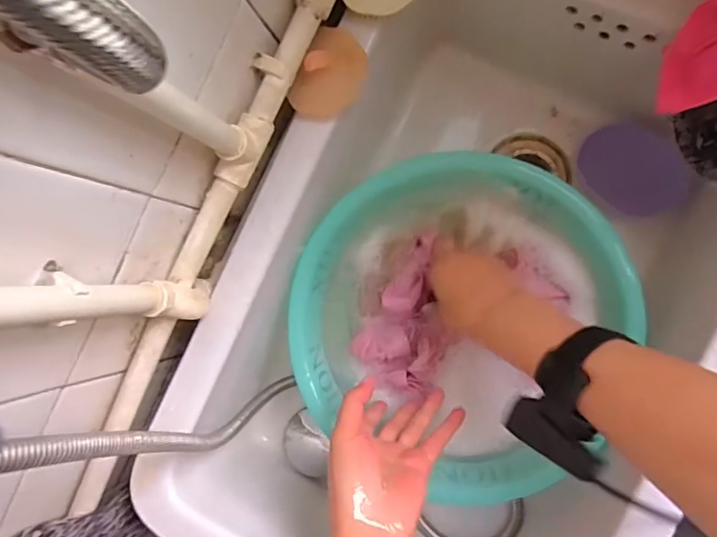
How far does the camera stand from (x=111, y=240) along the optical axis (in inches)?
13.53

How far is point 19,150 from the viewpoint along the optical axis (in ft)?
0.84

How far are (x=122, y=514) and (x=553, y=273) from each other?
46.7 centimetres

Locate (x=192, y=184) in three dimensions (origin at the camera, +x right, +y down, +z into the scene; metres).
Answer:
(-0.130, -0.066, 0.402)

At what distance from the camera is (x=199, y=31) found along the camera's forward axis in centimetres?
32.7

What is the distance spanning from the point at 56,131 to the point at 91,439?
6.47 inches

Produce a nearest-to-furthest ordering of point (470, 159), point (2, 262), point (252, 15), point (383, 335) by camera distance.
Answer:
point (2, 262)
point (252, 15)
point (470, 159)
point (383, 335)

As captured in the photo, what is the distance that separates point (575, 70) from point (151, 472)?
0.56m

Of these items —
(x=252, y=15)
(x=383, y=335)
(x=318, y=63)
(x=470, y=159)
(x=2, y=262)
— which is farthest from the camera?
(x=383, y=335)

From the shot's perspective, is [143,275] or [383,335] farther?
[383,335]

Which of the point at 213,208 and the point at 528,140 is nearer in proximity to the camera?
the point at 213,208

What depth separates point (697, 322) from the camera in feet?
1.36

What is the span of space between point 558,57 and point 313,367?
403 millimetres

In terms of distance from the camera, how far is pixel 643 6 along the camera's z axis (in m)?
0.40

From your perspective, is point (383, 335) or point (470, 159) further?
point (383, 335)

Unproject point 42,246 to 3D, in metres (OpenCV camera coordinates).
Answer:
(-0.181, -0.013, 0.293)

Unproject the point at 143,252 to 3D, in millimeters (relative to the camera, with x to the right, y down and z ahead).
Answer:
(-161, -12, 385)

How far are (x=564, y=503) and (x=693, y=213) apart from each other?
0.32m

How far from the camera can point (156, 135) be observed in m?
0.34

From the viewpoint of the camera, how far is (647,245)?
21.72 inches

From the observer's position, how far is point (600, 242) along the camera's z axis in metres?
0.46

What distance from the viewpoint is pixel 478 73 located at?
573 millimetres

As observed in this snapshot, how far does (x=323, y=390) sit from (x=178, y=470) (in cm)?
14.7
